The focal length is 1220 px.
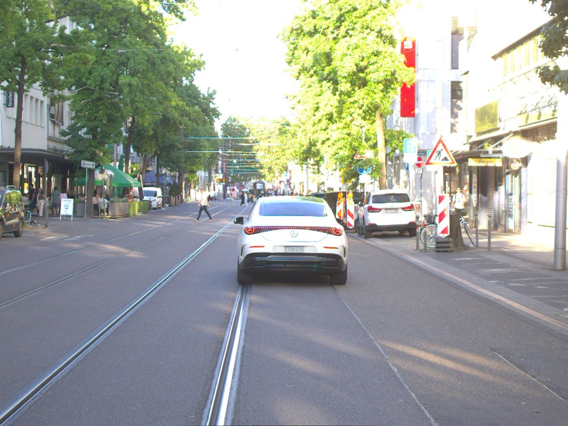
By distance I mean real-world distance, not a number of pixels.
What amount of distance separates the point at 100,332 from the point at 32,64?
39.5 meters

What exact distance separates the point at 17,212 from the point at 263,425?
3493 cm

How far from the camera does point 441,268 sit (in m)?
25.3

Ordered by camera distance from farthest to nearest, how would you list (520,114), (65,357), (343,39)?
(343,39), (520,114), (65,357)

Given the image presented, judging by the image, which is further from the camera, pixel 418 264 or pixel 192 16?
pixel 192 16

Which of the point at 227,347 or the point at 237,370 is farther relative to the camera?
the point at 227,347

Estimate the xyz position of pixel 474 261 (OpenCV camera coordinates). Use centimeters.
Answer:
(428, 108, 2739)

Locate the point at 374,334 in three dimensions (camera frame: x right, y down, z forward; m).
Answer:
(0.97, 1.30, 13.13)

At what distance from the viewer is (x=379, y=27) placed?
50.0 metres

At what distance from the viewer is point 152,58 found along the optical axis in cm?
6584

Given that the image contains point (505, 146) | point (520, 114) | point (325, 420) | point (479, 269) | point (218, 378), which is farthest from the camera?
point (505, 146)

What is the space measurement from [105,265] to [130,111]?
152ft

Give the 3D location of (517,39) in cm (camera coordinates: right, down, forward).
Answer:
(830, -610, 4321)

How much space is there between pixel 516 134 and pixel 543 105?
252 inches

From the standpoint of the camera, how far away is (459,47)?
65388 millimetres

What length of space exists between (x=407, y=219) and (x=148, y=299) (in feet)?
89.5

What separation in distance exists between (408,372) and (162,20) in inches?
2398

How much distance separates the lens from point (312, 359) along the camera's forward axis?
11.1 meters

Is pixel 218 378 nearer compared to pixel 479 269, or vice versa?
pixel 218 378

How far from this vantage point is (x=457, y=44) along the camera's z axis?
65.3 m

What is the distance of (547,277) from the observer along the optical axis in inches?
868

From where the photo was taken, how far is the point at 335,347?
1208cm

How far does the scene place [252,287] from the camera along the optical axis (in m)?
19.5
